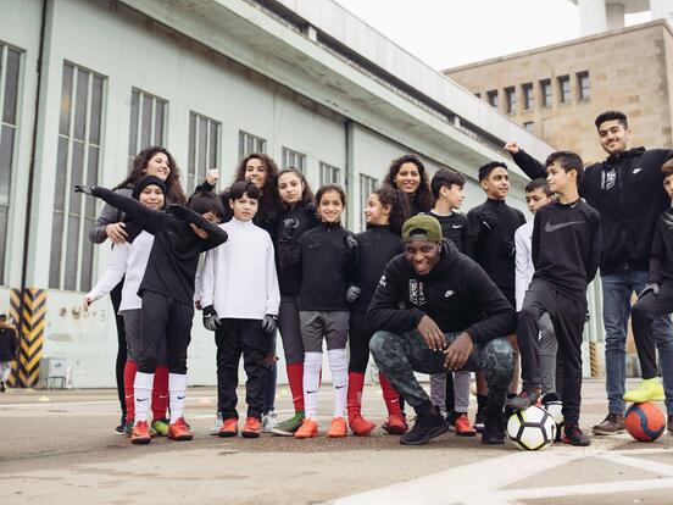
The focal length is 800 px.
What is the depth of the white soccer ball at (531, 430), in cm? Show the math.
Edge pixels: (506, 429), (557, 429)
Actual size ~ 27.1 cm
Size in the image = 557 - 506 = 51 px
Depth = focal length * actual size / size in the image = 800 * 27.1 / 51 = 425.1 cm
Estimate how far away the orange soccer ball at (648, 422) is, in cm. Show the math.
Edge pixels: (624, 421), (666, 421)
Actual size ~ 25.1 cm
Size in the image = 666 - 624 = 42 px
Depth = focal length * actual size / size in the image = 800 * 25.1 / 42 = 478.1 cm
